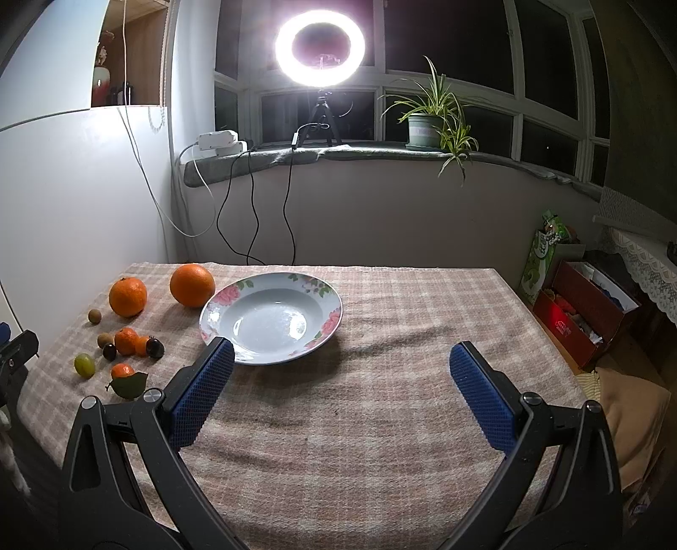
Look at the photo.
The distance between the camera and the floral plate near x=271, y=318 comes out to 33.4 centimetres.
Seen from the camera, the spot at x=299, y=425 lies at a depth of 20.0 centimetres.
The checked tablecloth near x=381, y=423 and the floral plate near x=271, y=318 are 19.8 centimetres apart.
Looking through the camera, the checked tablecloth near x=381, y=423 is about 20.2 centimetres away.
